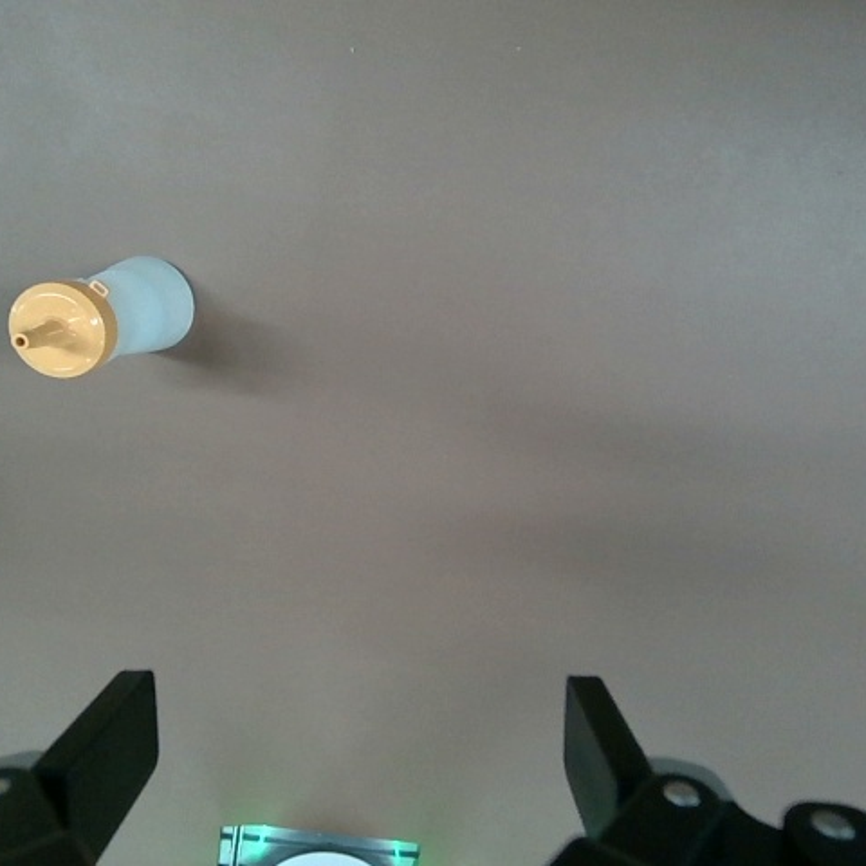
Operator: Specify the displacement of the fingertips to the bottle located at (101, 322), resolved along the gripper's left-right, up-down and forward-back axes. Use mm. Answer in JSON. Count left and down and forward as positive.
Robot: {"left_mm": 158, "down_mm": -96, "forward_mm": 234}
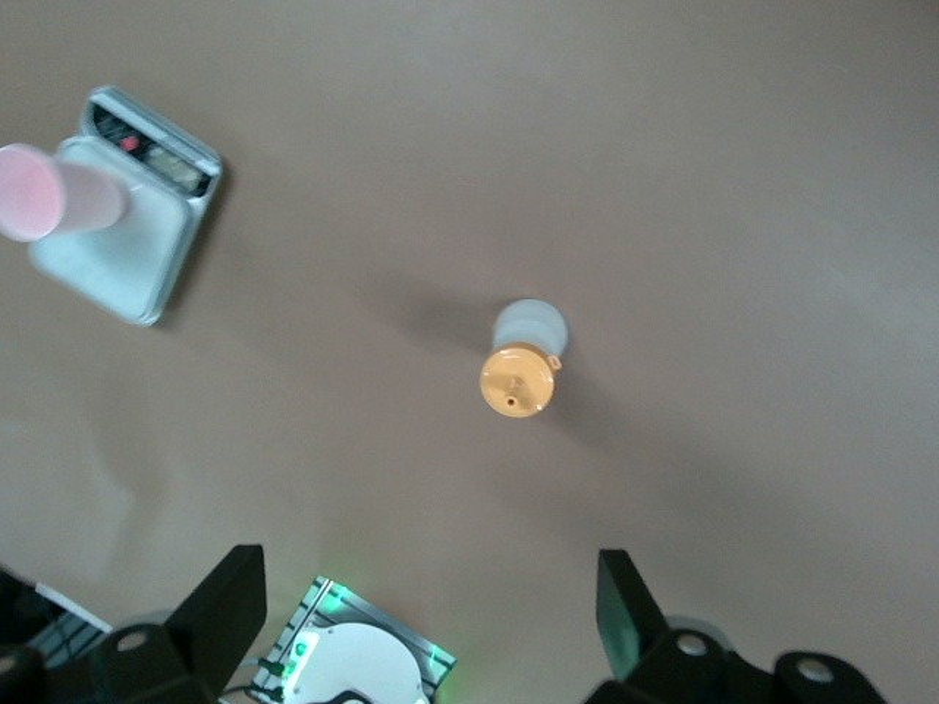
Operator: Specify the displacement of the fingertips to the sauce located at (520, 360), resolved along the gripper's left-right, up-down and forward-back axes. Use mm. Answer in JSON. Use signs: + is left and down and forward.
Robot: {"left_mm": -46, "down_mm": -27, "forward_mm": 246}
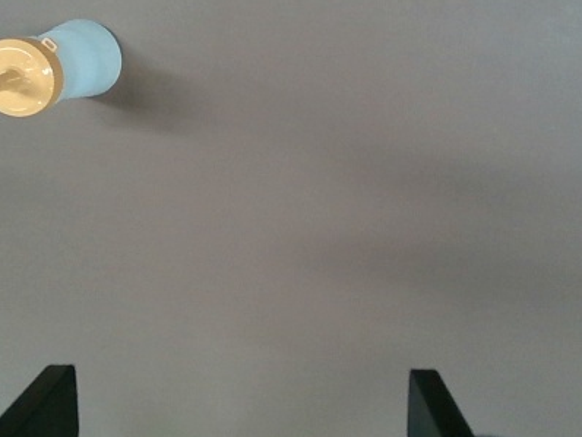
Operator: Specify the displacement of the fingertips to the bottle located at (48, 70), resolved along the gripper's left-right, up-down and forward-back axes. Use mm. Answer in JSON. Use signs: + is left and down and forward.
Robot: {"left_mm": 146, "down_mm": -104, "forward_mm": 233}
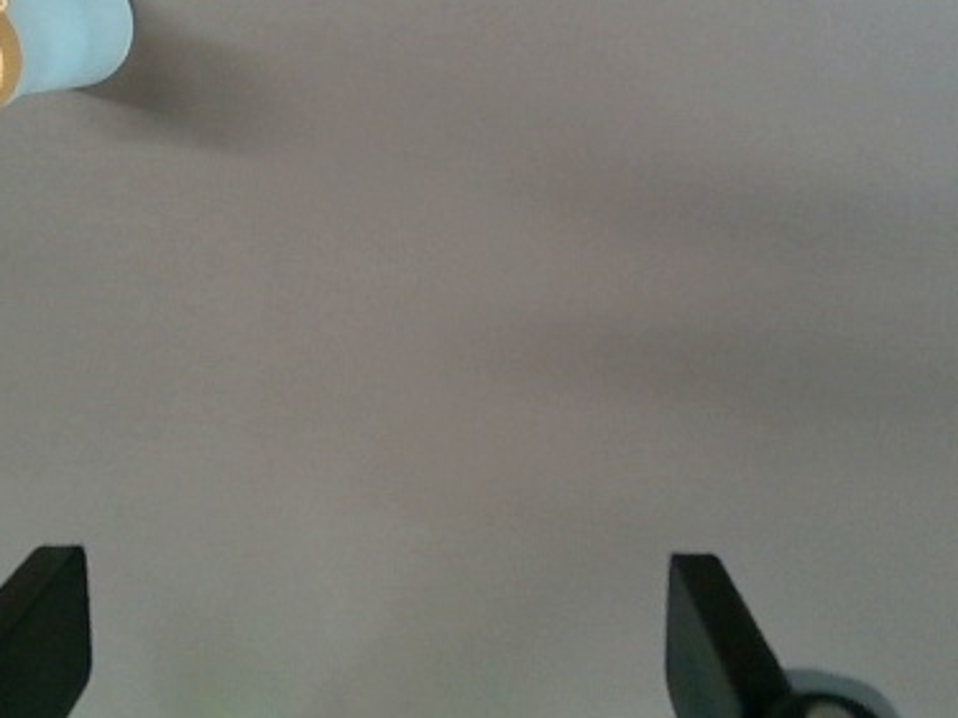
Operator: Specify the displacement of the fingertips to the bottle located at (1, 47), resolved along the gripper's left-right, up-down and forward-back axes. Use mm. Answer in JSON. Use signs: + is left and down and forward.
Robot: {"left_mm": 161, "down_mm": -98, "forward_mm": 232}
